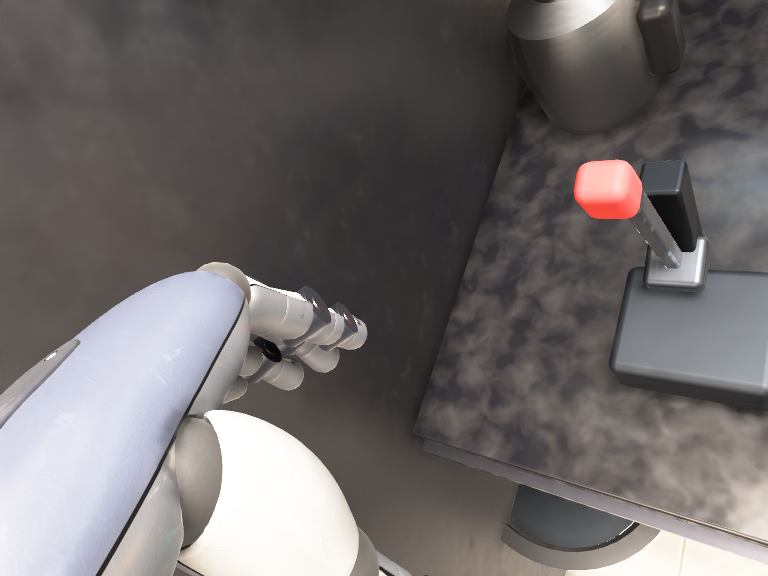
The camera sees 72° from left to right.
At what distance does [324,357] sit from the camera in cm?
22.0

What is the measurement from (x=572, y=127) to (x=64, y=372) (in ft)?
2.92

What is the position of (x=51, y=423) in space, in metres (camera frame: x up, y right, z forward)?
(-0.020, -0.050, 0.079)

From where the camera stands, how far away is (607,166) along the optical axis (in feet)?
1.25

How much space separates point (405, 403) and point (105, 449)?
2.346ft

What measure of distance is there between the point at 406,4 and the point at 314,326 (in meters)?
0.66

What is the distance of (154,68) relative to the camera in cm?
45.4

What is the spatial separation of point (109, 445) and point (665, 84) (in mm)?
948

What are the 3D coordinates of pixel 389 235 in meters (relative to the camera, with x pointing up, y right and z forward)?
(0.071, 0.007, 0.717)

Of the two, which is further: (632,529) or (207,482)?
(632,529)

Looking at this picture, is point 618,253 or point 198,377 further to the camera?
point 618,253

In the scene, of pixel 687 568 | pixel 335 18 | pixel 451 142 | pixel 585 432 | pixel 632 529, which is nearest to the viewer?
pixel 335 18

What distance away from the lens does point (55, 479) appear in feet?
0.23

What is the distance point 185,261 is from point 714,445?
58.8 cm

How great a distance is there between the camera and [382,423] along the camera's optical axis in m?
0.73

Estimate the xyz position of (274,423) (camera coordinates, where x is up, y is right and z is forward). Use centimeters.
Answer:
(-15.1, -12.2, 58.6)

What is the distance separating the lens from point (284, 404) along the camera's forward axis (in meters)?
0.59

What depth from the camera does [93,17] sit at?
0.41 metres

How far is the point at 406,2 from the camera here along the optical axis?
70.8cm

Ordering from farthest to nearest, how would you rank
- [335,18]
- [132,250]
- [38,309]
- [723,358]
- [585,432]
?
1. [585,432]
2. [335,18]
3. [723,358]
4. [132,250]
5. [38,309]

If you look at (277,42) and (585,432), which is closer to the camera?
(277,42)

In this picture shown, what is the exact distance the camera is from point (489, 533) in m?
1.02

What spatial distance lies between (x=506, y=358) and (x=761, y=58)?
0.56 metres
